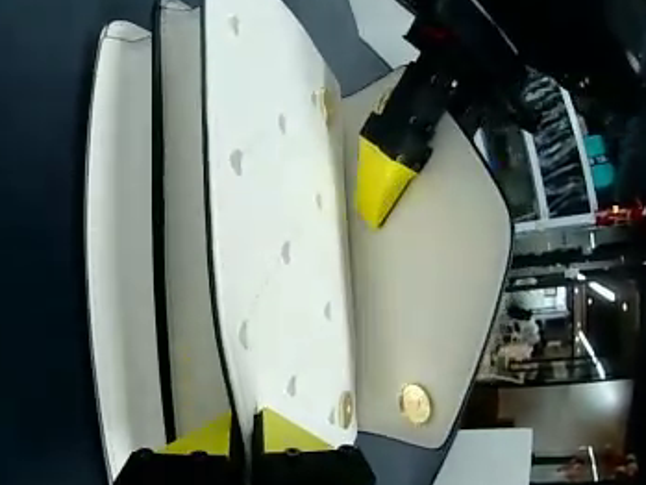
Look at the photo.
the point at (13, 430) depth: 83 millimeters
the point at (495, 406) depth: 3433 millimeters
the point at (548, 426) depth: 2965 millimeters
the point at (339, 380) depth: 165 millimeters
